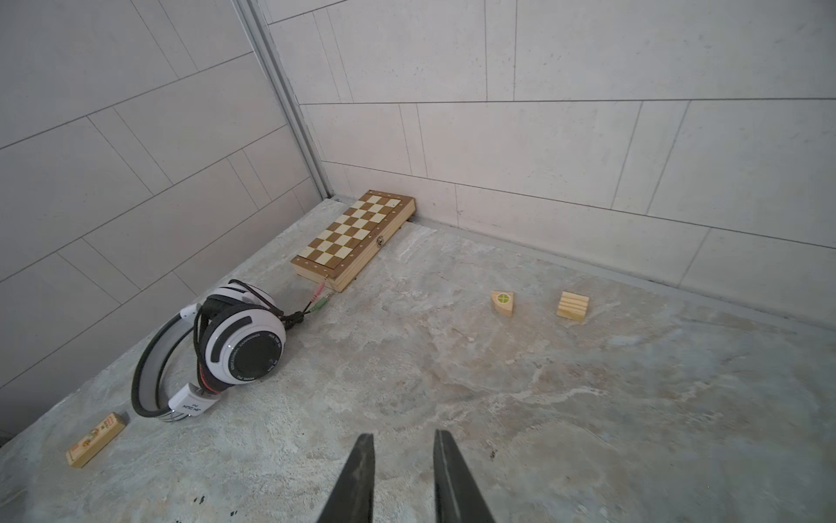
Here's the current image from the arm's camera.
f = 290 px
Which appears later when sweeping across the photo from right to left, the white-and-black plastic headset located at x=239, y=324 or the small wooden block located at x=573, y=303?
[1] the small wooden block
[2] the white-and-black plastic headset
[2] the white-and-black plastic headset
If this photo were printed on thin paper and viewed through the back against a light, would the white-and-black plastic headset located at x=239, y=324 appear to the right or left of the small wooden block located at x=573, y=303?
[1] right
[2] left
[1] right
